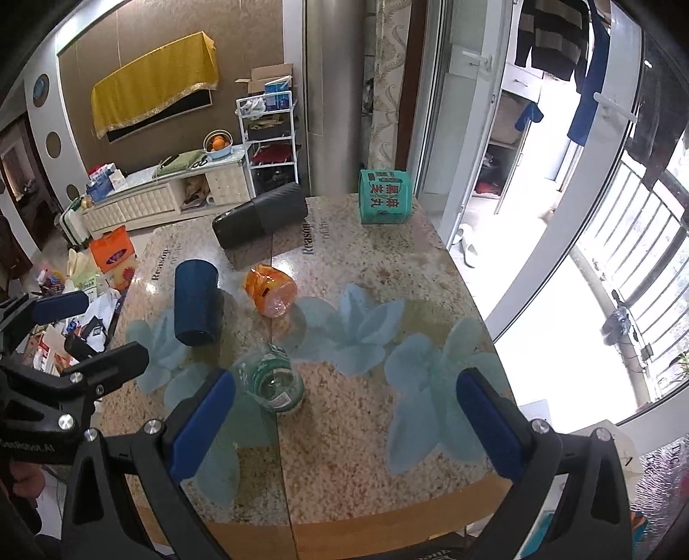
Q1. Next: the surface at column 290, row 116 or the surface at column 236, row 466, which is closer to the camera?
A1. The surface at column 236, row 466

Q2. Relative to the camera, is the surface at column 155, row 427 farther off than the surface at column 417, row 154?
A2. No

Q3. Can you estimate how far the surface at column 216, row 409 is from the surface at column 417, row 154 (m)?
A3. 1.600 metres

Q4. Distance between the surface at column 155, row 427 and the surface at column 290, row 116 please
Use m.
A4. 1.584 metres

Q5. Could you estimate how far the surface at column 259, row 129 is from the camera (m)?
A5. 1.262 metres

Q6. which is deeper the surface at column 216, row 409 or the surface at column 249, row 425
A6. The surface at column 249, row 425

Q7. How far is the surface at column 259, row 129 located from the surface at column 249, row 425 (m)?
A7. 1.539 metres

